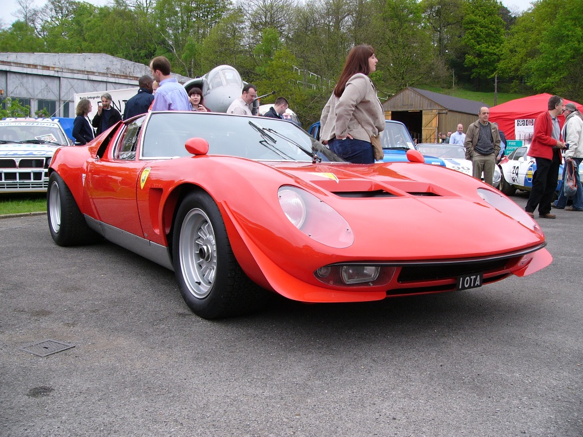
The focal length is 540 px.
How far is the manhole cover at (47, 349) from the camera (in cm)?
235.9
